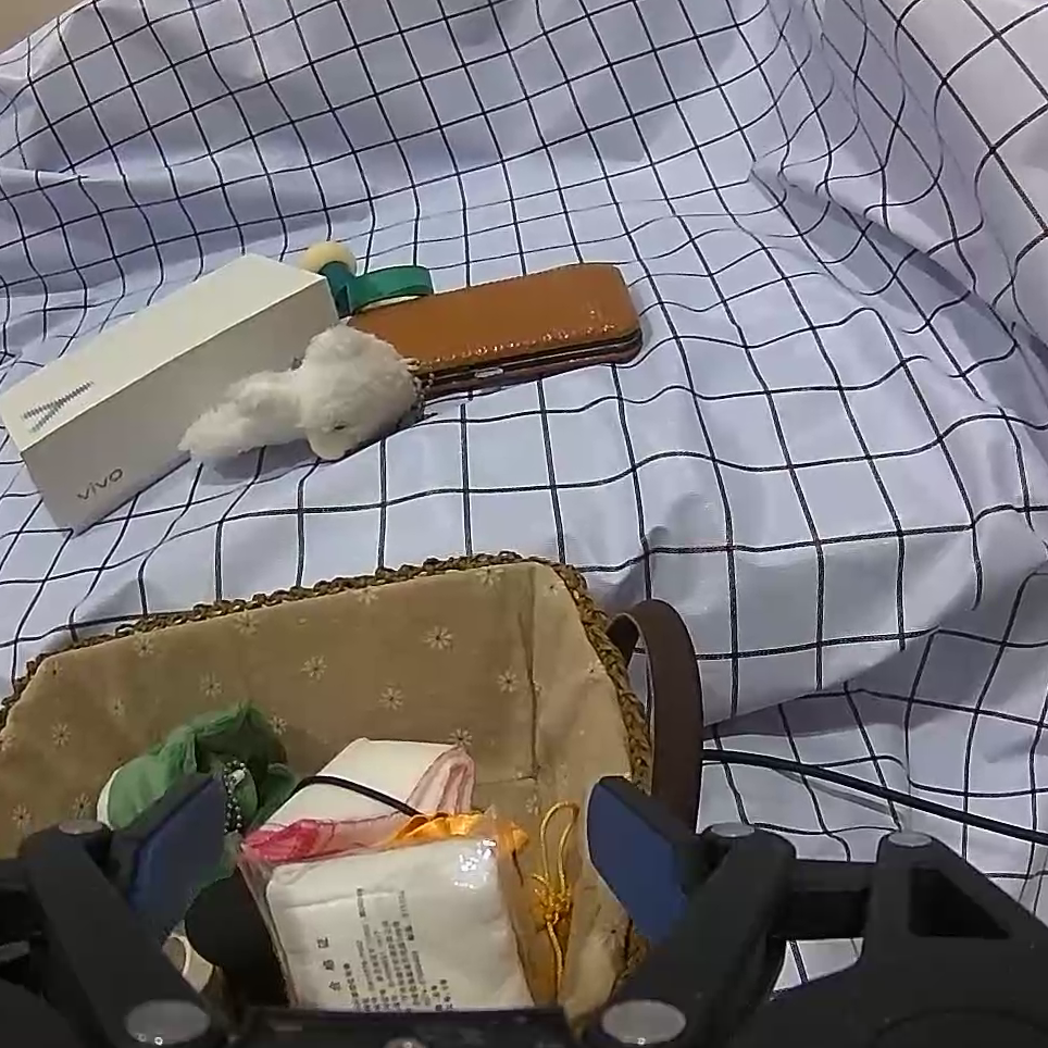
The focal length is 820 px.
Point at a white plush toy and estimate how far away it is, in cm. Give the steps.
Position in the image: (349, 388)
Edge pixels: (273, 372), (326, 460)
Span in pixels = √((326 − 273)² + (460 − 372)²) = 103 px
Real span ≈ 4.6 cm
Depth = focal length × real span ÷ span in pixels = 820 × 4.6 ÷ 103 = 36.6 cm
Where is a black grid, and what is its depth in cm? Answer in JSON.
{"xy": [906, 447], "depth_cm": 29.2}
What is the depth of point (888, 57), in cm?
27.6
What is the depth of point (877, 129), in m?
0.33
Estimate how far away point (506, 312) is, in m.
0.40
